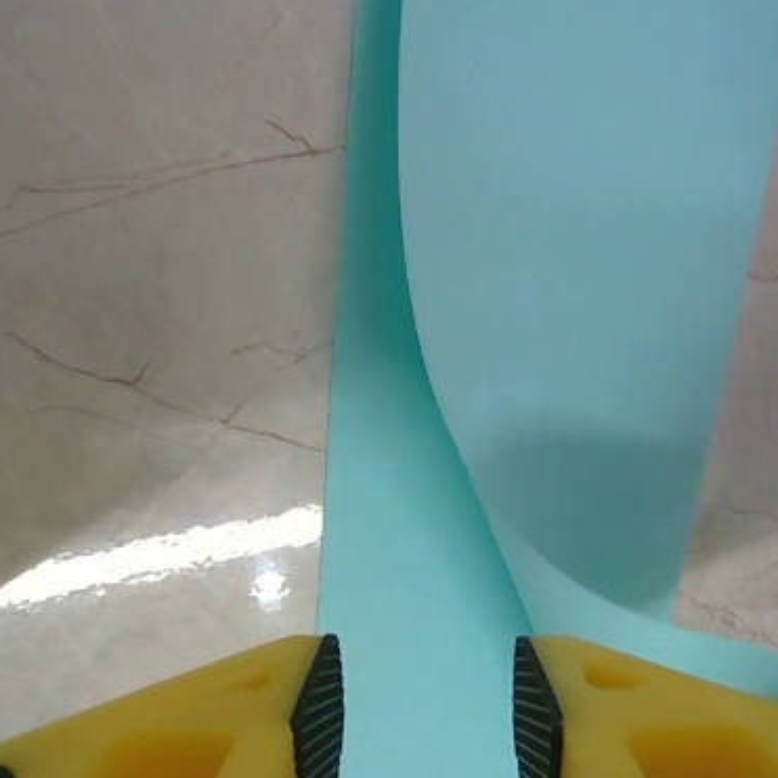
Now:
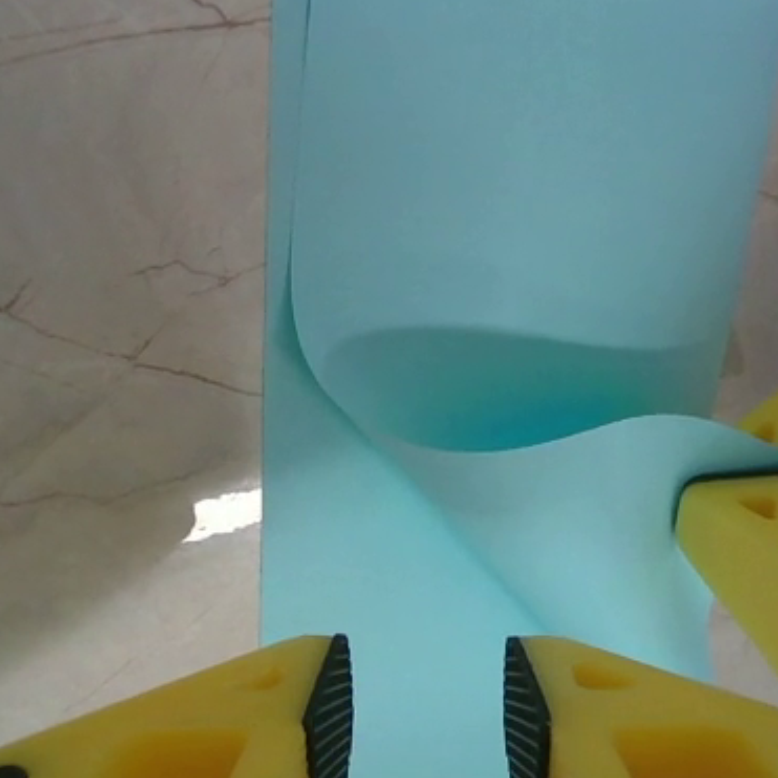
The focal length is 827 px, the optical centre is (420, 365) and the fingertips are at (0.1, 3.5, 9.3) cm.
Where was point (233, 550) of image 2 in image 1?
[297, 585]
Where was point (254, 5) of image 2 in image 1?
[333, 136]
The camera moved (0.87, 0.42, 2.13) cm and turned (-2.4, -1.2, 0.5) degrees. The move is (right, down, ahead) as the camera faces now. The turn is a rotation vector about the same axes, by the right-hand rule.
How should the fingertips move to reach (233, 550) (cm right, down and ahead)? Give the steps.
In image 1: (297, 585)
Lens distortion: small
Without the rotation = (297, 585) rotated by (2.4, 1.2, -0.5) degrees = (318, 549)
Shift in x = 318 − 233 = 85 px
Pixels from centre = 318 − 420 = -102 px
Depth = (focal length × move right − pixels from centre × move ahead) ÷ shift = (827 × 0.87 − (-102) × 2.13) ÷ 85 = (719.49 − (-217.26)) ÷ 85 = 936.75 ÷ 85 = 11.0 cm
Right of the camera = (x − centre x) × depth ÷ focal length = (233 − 420) × 11.0 ÷ 827 = -2.5 cm
Down from the camera = (y − centre y) × depth ÷ focal length = (550 − 365) × 11.0 ÷ 827 = 2.5 cm
Offset = (right, down, depth) − fingertips = (-2.5, 2.5, 11.0) − (0.1, 3.5, 9.3) = (-2.6, -1.0, 1.7) cm
Between the fingers? no
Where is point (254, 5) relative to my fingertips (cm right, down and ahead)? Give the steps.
In image 1: (333, 136)
Lens distortion: small
Without the rotation = (333, 136) rotated by (2.4, 1.2, -0.5) degrees = (347, 99)
Shift in y = 99 − 5 = 94 px
Pixels from centre = 99 − 365 = -266 px
Depth = (focal length × move down − pixels from centre × move ahead) ÷ shift = (827 × 0.42 − (-266) × 2.13) ÷ 94 = (347.34 − (-566.58)) ÷ 94 = 913.92 ÷ 94 = 9.7 cm
Right of the camera = (x − centre x) × depth ÷ focal length = (254 − 420) × 9.7 ÷ 827 = -1.9 cm
Down from the camera = (y − centre y) × depth ÷ focal length = (5 − 365) × 9.7 ÷ 827 = -4.2 cm
Offset = (right, down, depth) − fingertips = (-1.9, -4.2, 9.7) − (0.1, 3.5, 9.3) = (-2.0, -7.7, 0.4) cm
Between the fingers? no
